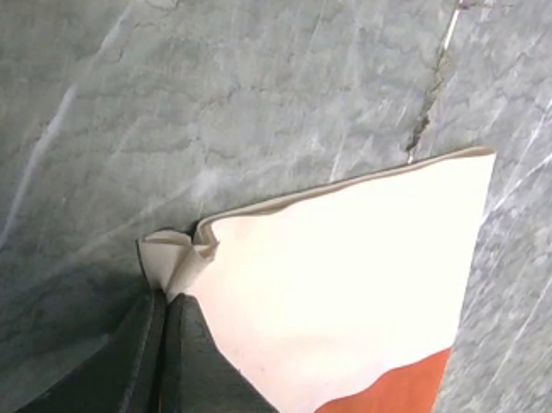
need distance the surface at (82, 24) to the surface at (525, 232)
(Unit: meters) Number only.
0.240
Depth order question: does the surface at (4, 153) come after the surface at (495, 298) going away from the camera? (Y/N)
N
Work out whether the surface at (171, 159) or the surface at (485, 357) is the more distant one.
surface at (485, 357)
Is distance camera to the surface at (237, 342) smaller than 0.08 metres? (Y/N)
N
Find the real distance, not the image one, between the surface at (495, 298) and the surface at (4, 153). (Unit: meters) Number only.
0.246
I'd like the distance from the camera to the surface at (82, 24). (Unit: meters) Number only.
0.114
